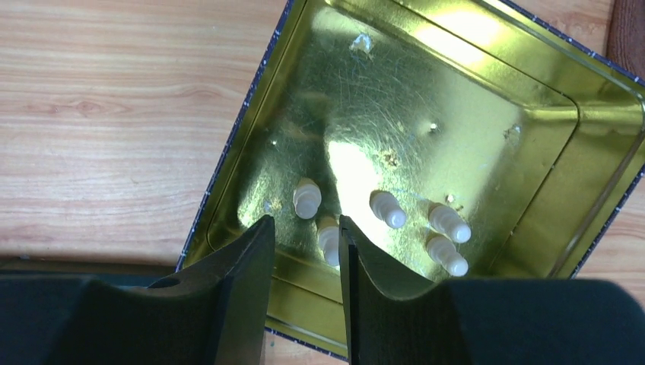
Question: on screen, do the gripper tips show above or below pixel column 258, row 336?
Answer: above

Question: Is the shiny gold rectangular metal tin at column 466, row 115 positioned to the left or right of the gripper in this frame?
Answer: right

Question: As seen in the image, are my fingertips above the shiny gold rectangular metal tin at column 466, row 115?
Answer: no

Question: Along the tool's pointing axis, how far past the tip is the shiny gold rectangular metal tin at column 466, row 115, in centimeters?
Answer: ~6.5 cm

